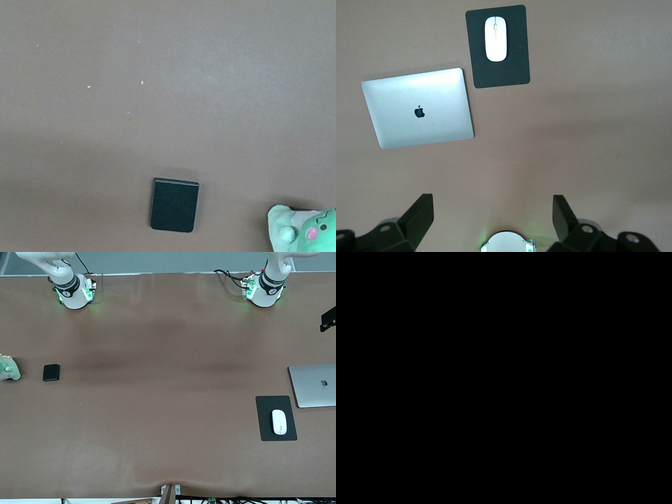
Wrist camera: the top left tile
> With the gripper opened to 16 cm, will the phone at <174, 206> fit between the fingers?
yes
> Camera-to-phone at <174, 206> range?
62.0 cm
